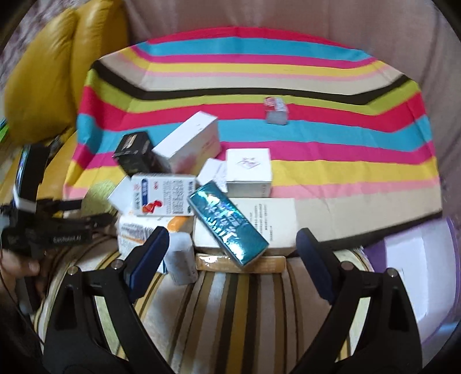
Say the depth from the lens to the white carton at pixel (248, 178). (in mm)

Close to 151 millimetres.

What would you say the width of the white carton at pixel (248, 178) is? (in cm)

My estimate is 3.9 centimetres.

